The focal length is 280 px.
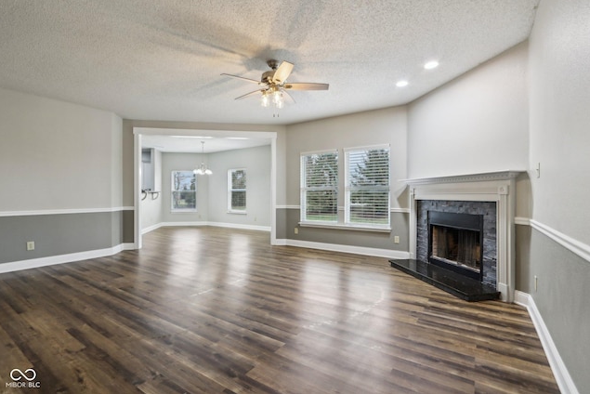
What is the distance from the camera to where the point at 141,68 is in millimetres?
3439

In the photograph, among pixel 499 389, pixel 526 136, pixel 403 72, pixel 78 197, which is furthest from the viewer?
pixel 78 197

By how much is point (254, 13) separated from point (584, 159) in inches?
97.8

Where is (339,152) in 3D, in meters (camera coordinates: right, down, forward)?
(0.89, -0.88, 5.60)

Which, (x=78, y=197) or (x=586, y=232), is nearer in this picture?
(x=586, y=232)

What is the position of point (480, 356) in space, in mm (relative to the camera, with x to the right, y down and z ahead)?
(1322, 1133, 1994)

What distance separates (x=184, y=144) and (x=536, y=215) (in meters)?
8.25

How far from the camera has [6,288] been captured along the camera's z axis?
342 cm

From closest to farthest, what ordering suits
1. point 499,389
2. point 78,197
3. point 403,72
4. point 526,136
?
point 499,389, point 526,136, point 403,72, point 78,197

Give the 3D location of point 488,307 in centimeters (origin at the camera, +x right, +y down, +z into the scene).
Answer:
(199, 113, 288)

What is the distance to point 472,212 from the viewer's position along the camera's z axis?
3.51 metres

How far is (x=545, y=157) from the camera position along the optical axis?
2225mm

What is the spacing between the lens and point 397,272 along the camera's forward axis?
13.5 ft

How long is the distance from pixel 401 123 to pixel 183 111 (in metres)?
4.02

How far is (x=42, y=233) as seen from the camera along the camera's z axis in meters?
4.50

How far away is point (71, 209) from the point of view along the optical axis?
4.83 meters

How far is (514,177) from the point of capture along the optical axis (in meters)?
2.99

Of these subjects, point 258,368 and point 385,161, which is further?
point 385,161

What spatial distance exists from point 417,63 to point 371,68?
1.77 feet

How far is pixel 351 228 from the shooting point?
5.43 meters

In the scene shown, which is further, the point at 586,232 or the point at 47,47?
the point at 47,47

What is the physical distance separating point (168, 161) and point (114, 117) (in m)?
4.68

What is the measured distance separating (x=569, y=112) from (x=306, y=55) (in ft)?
7.76
